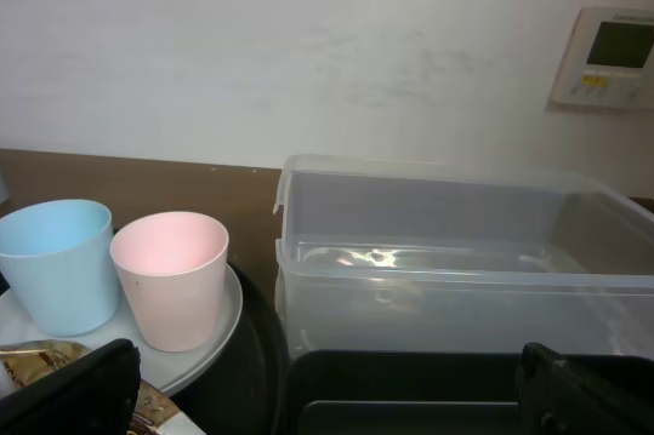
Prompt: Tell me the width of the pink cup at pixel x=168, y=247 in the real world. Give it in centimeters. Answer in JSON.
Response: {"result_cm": 6.5}

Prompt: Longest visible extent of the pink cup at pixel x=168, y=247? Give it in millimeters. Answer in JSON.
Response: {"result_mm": 103}

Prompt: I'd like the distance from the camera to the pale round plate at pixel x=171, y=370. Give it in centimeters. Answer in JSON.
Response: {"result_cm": 28.0}

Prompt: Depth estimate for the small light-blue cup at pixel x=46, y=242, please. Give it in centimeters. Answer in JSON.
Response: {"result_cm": 30.2}

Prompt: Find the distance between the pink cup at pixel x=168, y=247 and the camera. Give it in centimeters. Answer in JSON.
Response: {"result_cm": 30.1}

